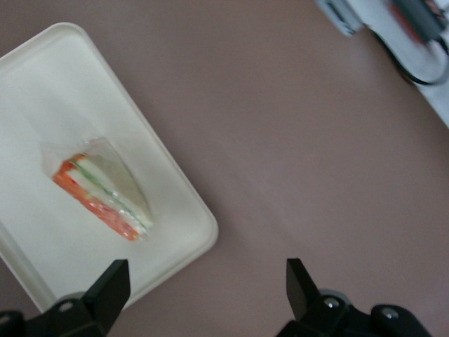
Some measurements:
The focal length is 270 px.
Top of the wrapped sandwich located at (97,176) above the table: 11 cm
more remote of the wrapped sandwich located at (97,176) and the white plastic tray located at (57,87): the white plastic tray
